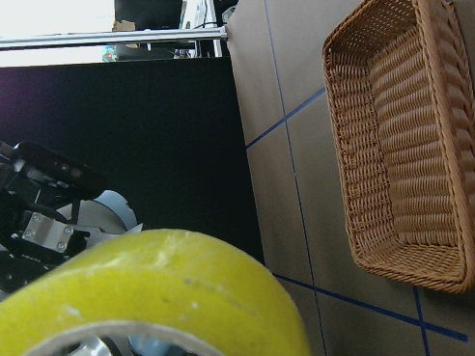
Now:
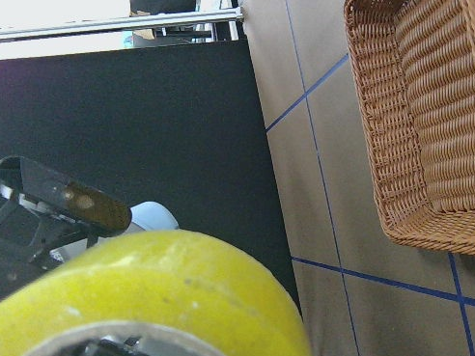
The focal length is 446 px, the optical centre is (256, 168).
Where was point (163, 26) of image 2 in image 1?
[149, 41]
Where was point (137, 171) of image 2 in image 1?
[118, 183]
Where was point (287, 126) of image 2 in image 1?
[266, 146]
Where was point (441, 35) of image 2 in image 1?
[409, 83]
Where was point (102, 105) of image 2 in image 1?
[86, 118]
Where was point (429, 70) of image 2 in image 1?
[398, 114]
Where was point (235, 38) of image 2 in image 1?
[218, 54]
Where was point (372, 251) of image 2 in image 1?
[343, 273]
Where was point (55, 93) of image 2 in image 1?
[38, 104]
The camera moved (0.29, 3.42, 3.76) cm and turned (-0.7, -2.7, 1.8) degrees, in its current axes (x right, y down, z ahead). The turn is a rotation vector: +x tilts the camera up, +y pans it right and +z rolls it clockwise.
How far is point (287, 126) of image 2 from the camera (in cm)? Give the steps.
In image 1: (266, 146)
Lens distortion: small
Corrected for the turn = (266, 146) rotated by (0.7, 2.7, -1.8) degrees = (286, 140)
Disparity in y = 140 - 126 = 14 px
Pixels from centre = 140 - 168 = -28 px
Depth = (focal length × move down - pixels from centre × move ahead) / disparity = (446 × 3.42 - (-28) × 3.76) / 14 = (1525.32 - (-105.28)) / 14 = 1630.6 / 14 = 116.5 cm
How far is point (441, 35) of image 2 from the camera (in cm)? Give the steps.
In image 1: (409, 83)
Lens distortion: small
Corrected for the turn = (409, 83) rotated by (0.7, 2.7, -1.8) degrees = (430, 71)
Disparity in y = 71 - 35 = 36 px
Pixels from centre = 71 - 168 = -97 px
Depth = (focal length × move down - pixels from centre × move ahead) / disparity = (446 × 3.42 - (-97) × 3.76) / 36 = (1525.32 - (-364.72)) / 36 = 1890.04 / 36 = 52.5 cm
